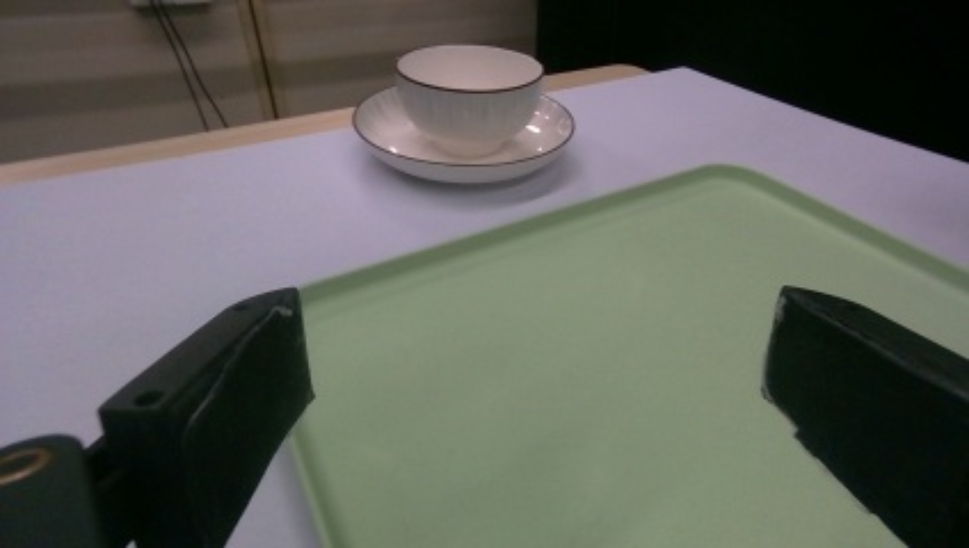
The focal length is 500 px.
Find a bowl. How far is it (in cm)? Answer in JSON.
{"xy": [492, 106], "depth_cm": 34.5}
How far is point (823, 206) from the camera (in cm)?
35.6
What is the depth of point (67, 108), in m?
1.184
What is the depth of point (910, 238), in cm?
35.1
